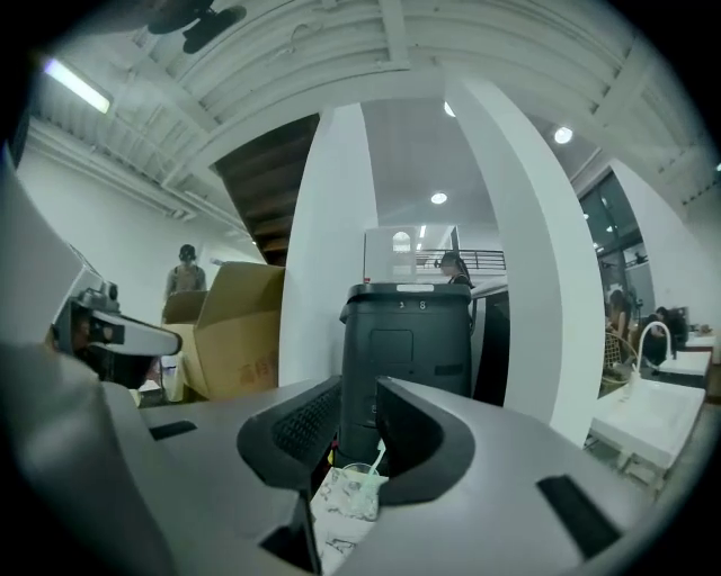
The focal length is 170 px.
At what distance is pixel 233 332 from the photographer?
0.57 metres

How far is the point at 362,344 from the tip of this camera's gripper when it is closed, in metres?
0.56

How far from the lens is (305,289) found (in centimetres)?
67.9

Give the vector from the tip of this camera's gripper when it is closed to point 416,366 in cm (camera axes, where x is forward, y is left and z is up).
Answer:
(47.8, -21.0, -23.8)

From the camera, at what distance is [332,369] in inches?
37.26

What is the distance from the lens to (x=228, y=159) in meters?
1.27

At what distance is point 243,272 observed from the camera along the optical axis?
0.49 metres

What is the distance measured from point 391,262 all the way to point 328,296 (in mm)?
1045

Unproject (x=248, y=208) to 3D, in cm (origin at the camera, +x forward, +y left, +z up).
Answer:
(181.2, 144.5, 101.8)

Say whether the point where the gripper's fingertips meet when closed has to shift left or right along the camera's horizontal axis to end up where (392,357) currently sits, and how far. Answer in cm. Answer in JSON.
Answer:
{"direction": "right", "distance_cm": 12.2}

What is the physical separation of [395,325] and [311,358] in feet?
1.31

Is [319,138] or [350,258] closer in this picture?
[319,138]

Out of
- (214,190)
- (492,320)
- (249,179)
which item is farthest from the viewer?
(214,190)

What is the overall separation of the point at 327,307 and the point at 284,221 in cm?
159.9

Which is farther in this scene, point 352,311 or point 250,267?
point 352,311

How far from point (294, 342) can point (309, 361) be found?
124 millimetres

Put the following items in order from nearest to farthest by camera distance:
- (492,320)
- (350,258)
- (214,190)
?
(492,320), (350,258), (214,190)

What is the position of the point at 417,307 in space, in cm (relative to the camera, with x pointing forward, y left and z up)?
(62.6, -21.2, -7.4)

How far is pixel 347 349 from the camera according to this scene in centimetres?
70.1

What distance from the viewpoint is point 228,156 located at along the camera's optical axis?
1243 millimetres

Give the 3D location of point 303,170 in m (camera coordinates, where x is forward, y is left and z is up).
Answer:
(1.492, 0.599, 1.218)

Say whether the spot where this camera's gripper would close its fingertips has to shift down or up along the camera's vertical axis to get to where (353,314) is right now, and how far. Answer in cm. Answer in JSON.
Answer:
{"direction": "down", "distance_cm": 5.7}

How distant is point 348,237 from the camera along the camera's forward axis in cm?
131.9

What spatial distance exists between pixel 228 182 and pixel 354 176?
1.52 metres

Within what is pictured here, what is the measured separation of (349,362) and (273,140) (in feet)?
6.41

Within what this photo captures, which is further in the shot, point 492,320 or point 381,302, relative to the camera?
point 492,320

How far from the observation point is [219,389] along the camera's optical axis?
1.494 ft
